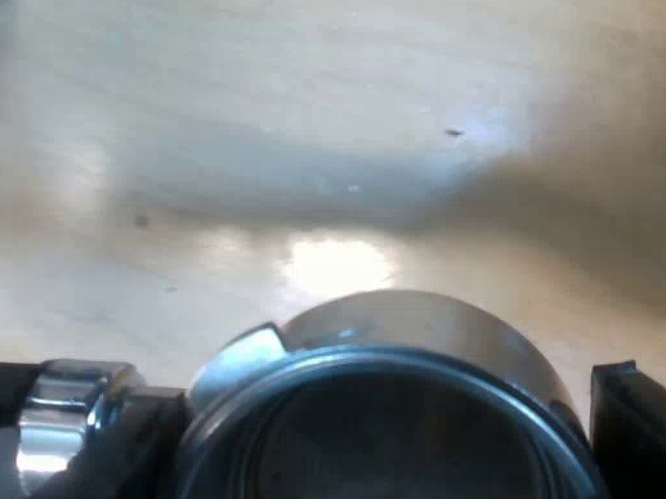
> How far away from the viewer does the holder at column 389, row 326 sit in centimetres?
Somewhere near 10.4 centimeters.
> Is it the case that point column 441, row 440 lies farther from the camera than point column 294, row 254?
no
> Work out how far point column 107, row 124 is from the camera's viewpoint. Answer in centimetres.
Around 24.6 centimeters.
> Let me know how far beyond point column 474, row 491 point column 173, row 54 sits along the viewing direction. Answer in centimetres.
Point column 173, row 54 is 11.0 centimeters farther back.
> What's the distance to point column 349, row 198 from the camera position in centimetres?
It's about 22.6 centimeters away.
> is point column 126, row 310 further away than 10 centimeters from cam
yes
